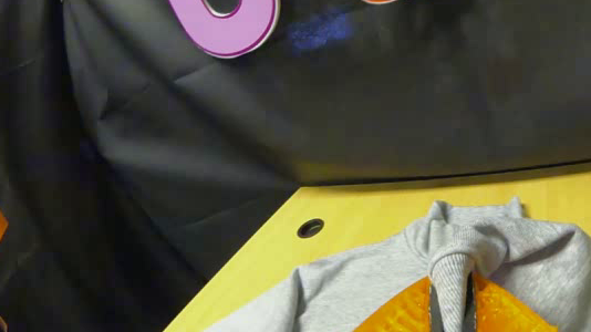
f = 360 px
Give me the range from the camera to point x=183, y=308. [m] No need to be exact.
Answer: 0.93
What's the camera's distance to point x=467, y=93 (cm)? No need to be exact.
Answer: 44
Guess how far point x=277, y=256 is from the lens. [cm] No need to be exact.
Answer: 58
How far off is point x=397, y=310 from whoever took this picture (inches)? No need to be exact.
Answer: 4
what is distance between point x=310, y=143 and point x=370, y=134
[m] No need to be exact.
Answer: 0.11
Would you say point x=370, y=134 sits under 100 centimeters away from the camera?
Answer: Yes.
